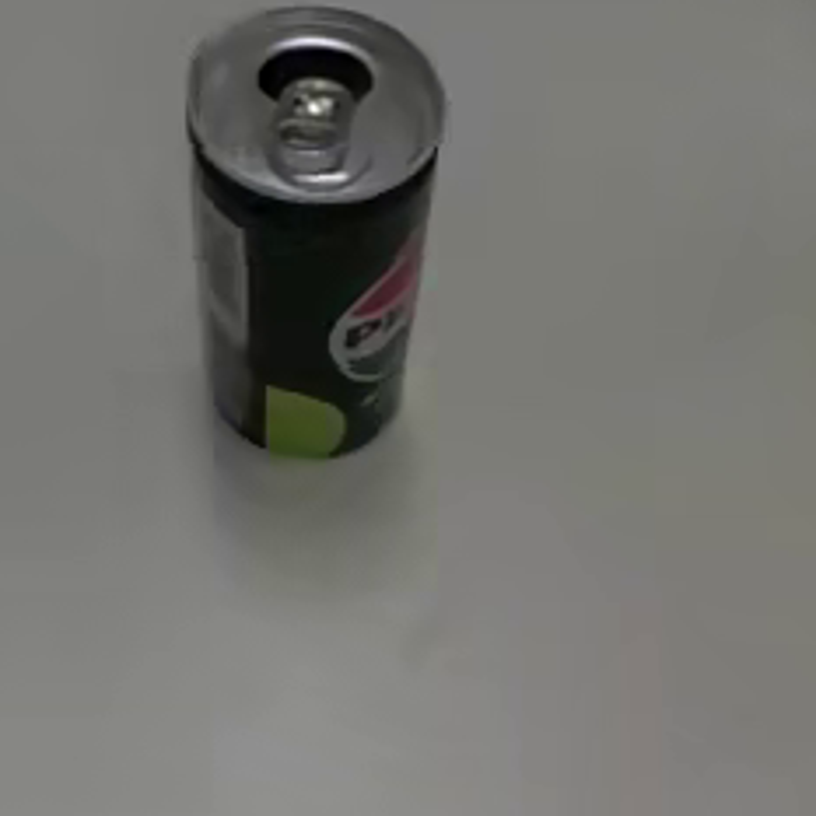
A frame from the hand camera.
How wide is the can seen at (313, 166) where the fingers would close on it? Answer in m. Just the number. 0.048
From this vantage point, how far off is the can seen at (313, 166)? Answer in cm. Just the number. 27.0
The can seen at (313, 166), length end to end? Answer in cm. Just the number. 10.9
